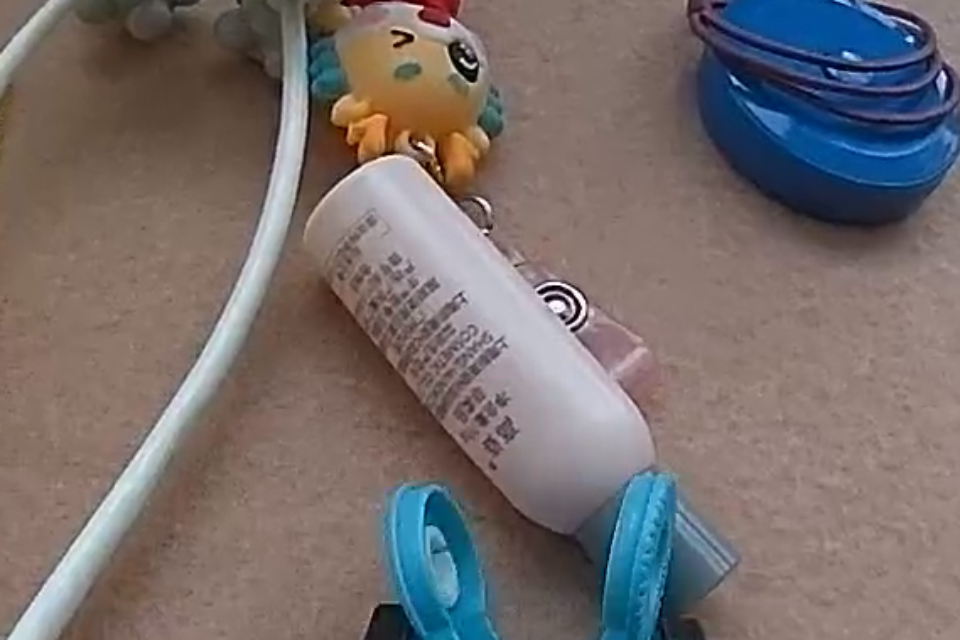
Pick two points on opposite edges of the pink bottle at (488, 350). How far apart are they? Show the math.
Actual size ≈ 2.0 cm
Edges: (426, 402), (548, 301)
Size in the image = √((548 - 426)² + (402 - 301)²) = 158 px
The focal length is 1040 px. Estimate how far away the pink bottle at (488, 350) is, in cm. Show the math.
Distance = focal length × actual size / size in the image = 1040 × 2.0 / 158 = 13.2 cm
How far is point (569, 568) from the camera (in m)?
0.14
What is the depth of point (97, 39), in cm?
16.2
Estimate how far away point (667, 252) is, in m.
0.16
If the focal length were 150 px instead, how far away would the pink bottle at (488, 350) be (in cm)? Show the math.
Distance = focal length × actual size / size in the image = 150 × 2.0 / 158 = 1.9 cm
